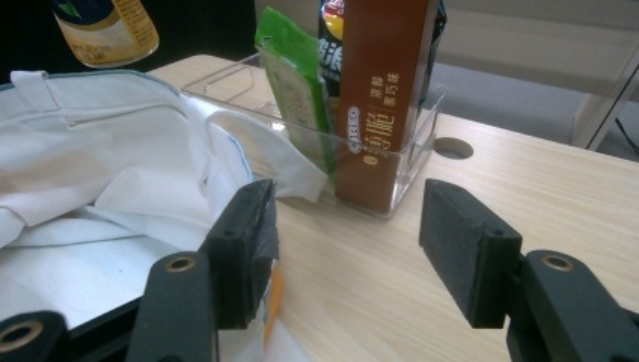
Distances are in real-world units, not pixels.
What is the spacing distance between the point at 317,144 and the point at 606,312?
0.836 ft

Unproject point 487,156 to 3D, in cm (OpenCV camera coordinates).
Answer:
(20.1, -3.1, 38.9)

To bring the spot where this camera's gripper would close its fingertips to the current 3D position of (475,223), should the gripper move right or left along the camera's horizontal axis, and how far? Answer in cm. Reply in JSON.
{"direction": "right", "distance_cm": 2.7}

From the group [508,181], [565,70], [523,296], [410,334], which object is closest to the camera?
[523,296]

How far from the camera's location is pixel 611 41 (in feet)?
3.71

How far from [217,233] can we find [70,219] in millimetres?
300

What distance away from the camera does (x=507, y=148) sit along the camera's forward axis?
40.2 centimetres

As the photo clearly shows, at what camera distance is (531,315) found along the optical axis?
0.209 feet

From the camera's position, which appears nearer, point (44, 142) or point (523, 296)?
point (523, 296)

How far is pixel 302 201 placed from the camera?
33.2 cm

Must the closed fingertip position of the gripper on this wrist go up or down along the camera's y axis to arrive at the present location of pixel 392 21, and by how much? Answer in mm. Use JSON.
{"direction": "up", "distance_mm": 107}

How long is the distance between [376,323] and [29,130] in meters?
0.32

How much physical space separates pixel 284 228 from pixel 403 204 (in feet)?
0.39

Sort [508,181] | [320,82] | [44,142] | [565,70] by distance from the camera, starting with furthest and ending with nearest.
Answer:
[565,70], [508,181], [44,142], [320,82]

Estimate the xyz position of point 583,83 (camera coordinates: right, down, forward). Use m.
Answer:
(1.008, -0.374, 1.237)

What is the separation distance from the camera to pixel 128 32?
0.768ft

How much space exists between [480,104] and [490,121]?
0.19 meters

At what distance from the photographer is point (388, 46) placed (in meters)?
0.22

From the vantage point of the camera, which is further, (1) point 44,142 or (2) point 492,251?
(1) point 44,142

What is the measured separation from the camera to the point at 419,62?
222mm

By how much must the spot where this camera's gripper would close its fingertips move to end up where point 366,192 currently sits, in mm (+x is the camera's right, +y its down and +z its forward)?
(35, 3, 188)

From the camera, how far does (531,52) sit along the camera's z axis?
1.27 metres

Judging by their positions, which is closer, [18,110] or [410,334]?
[410,334]

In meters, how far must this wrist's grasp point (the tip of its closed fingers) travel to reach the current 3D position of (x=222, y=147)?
0.09

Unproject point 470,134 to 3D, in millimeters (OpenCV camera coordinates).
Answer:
(198, -61, 426)

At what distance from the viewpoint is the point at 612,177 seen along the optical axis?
0.36m

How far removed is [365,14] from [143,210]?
25.0 centimetres
